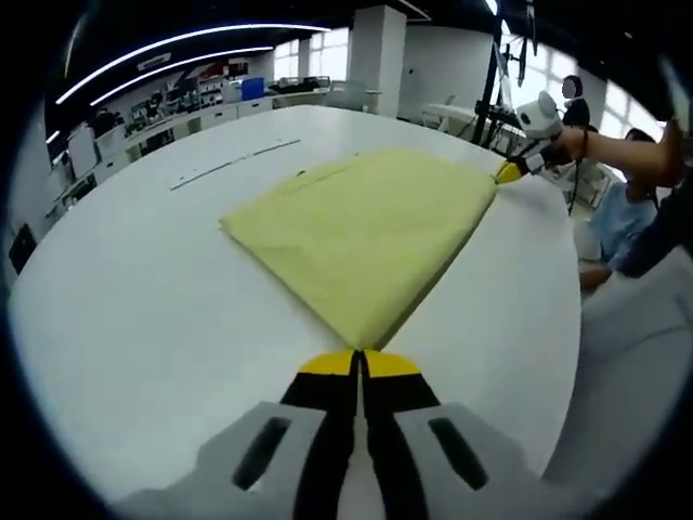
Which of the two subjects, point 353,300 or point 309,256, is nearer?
point 353,300

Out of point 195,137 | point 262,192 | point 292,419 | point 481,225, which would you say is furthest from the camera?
point 195,137

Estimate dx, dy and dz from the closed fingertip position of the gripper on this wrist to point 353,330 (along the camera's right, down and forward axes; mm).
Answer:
(0, -2, 15)

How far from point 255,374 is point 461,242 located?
0.214 m

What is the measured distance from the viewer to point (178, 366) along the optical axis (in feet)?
0.346

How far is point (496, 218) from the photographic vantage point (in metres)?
0.262

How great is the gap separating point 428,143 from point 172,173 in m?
0.596

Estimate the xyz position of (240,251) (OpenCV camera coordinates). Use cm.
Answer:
(-10.6, -0.2, 18.9)

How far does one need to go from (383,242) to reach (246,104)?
2418 mm

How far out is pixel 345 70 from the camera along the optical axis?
4.133 meters

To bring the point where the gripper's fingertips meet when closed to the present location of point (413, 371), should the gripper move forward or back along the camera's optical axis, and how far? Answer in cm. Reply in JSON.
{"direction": "back", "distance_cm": 4.0}

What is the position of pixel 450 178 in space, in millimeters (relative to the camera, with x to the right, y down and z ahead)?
(149, -121, 328)

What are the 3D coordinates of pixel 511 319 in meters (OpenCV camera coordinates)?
(0.126, 0.053, 0.150)

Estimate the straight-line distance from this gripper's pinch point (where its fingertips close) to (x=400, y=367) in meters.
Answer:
0.042

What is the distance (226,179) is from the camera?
0.305m

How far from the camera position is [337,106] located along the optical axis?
2.391 metres

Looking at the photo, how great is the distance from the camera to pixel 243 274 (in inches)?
6.73

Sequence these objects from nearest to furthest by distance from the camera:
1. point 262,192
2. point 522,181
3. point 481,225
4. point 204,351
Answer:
point 204,351
point 481,225
point 262,192
point 522,181

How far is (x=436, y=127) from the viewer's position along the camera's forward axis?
253.1 cm

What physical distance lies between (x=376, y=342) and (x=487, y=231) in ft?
0.633

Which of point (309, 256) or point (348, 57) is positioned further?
point (348, 57)

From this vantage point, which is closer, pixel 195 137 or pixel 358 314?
pixel 358 314

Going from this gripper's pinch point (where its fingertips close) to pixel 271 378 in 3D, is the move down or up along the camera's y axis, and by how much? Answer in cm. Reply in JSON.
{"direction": "down", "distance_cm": 2.3}

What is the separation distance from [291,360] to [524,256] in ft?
0.828

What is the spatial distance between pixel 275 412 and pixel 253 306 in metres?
0.107

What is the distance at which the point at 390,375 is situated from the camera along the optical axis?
0.082 meters

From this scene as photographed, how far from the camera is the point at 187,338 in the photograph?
0.123 metres
